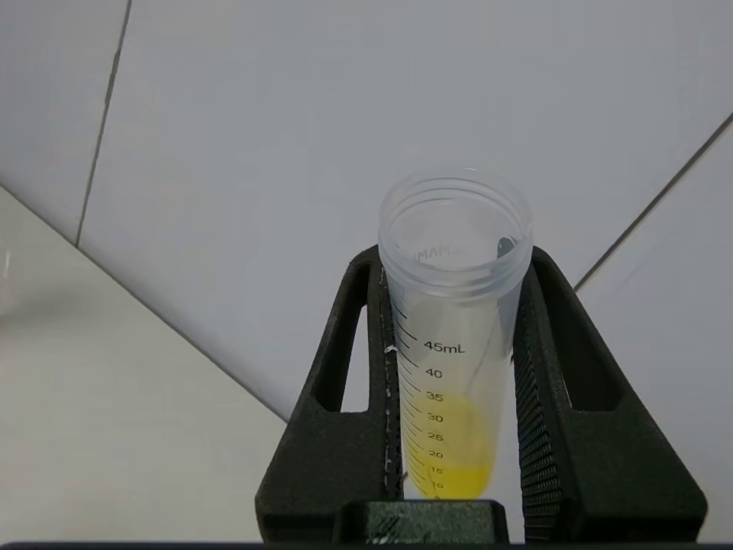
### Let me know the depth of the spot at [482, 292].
7.6 centimeters

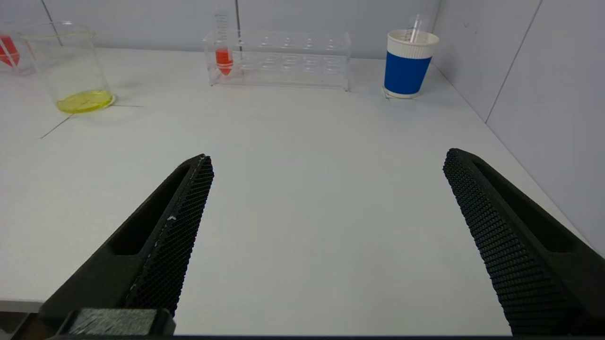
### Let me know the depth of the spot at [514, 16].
39.5 centimeters

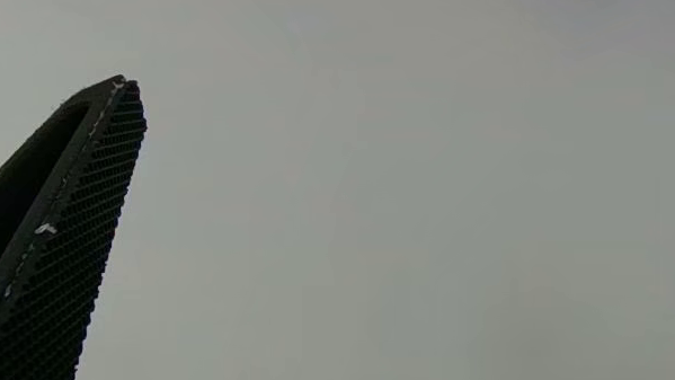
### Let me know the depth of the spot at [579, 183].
31.2 centimeters

